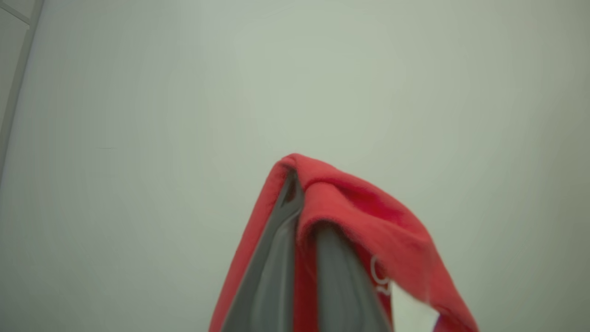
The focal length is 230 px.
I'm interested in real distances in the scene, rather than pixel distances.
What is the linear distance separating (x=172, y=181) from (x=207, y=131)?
0.669ft

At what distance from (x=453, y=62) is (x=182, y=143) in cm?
96.3

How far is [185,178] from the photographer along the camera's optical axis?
76.2 cm

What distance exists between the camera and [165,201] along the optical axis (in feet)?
2.494

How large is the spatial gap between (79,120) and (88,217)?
327 millimetres

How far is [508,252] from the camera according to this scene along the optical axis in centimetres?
81.4

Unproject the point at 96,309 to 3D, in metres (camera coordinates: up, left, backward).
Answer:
(-0.480, 0.661, -0.729)

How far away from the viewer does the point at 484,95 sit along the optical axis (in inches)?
31.19

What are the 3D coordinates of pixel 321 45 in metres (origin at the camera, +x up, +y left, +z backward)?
(0.393, -0.086, -0.751)

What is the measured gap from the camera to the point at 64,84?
0.736 m

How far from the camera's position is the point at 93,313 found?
0.727 metres

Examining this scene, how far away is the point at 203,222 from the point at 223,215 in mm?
68

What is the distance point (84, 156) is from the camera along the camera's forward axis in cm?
74.1

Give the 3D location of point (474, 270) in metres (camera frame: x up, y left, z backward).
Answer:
(-0.383, -0.648, -0.811)

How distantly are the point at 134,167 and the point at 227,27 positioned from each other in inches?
21.60

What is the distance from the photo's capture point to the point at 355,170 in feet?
2.555

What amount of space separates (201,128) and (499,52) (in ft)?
3.484

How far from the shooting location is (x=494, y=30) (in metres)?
0.718
